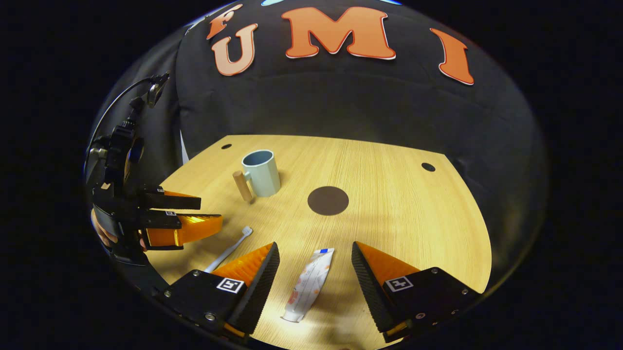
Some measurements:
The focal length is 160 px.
The surface at [401, 148] appears at a camera distance of 20.3in.
The surface at [331, 98] appears at a camera distance of 18.4in.
The surface at [236, 77] appears at a camera distance of 18.0in.
The surface at [206, 204] appears at a camera distance of 13.2in.
The surface at [268, 229] appears at a camera distance of 11.1in.
The surface at [347, 279] appears at a camera distance of 7.6in.
